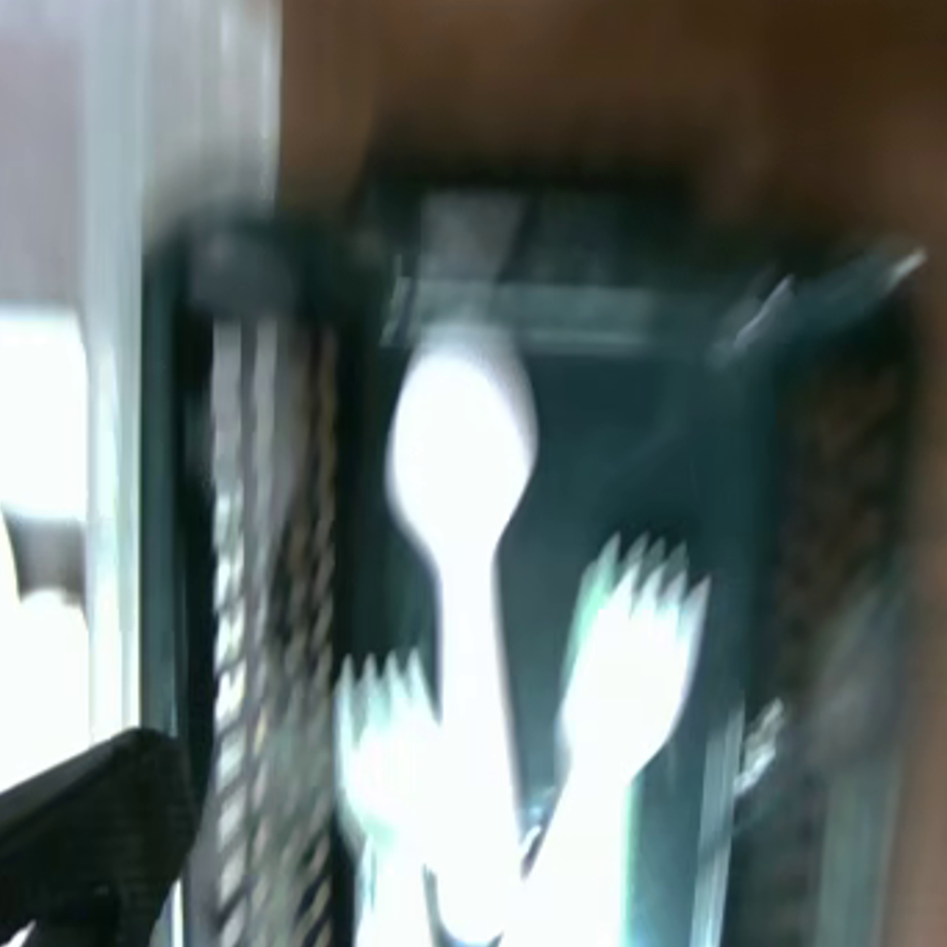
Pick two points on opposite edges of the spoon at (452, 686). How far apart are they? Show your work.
Real span ≈ 16.1 cm
Endpoints: (443, 925), (467, 324)
Apparent span = √((467 − 443)² + (925 − 324)²) = 601 px
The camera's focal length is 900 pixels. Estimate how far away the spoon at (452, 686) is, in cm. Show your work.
Distance = focal length × real span ÷ apparent span = 900 × 16.1 ÷ 601 = 24.1 cm
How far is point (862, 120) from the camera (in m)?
0.209
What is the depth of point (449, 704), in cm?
23.3
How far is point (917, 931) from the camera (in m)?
0.246
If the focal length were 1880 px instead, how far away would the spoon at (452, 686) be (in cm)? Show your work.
Distance = focal length × real span ÷ apparent span = 1880 × 16.1 ÷ 601 = 50.4 cm
